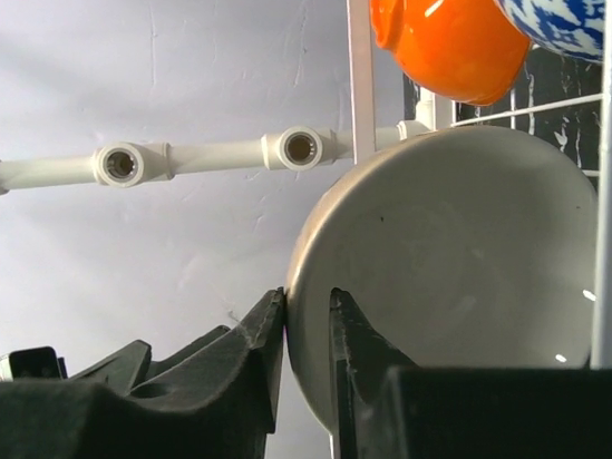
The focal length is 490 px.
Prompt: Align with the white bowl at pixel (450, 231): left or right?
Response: right

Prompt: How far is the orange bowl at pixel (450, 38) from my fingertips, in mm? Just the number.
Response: 139

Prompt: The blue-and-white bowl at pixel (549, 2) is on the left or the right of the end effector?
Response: right

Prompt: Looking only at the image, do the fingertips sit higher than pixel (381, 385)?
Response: yes

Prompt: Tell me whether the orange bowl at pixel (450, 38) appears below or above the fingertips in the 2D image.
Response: above

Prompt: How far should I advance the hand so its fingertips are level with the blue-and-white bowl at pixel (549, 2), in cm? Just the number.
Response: 4.2

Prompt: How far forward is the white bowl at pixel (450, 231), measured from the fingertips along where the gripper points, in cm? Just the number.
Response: 3.2

